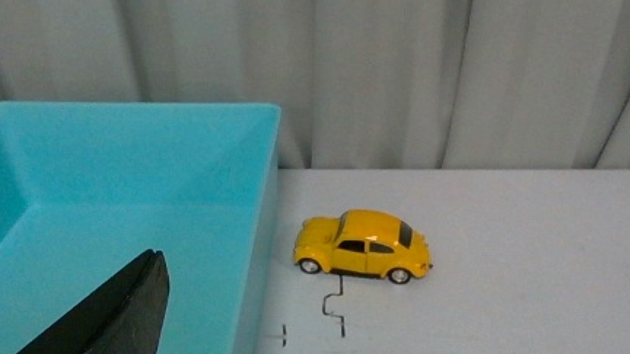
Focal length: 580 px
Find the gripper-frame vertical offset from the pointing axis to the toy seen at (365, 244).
21.8 centimeters down
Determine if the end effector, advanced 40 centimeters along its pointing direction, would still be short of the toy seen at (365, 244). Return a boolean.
False
